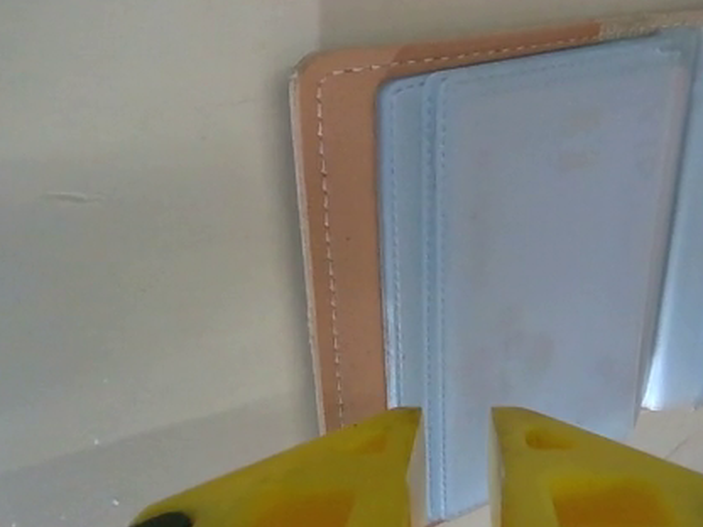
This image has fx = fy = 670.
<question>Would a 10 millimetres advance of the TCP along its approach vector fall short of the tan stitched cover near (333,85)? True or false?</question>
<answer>true</answer>
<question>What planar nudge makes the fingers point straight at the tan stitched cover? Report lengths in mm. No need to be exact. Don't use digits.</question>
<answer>left by nineteen millimetres / up by forty-three millimetres</answer>
